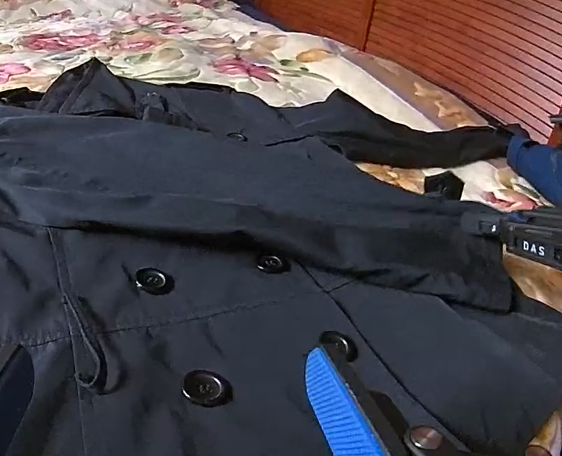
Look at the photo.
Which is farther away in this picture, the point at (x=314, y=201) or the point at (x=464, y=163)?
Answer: The point at (x=464, y=163)
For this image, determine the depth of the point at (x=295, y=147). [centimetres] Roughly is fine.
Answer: 50 cm
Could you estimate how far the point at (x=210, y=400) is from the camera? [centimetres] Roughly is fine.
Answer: 19 cm
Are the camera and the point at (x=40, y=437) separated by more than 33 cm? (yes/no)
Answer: No
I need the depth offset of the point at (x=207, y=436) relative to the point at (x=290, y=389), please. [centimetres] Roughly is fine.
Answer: -4 cm
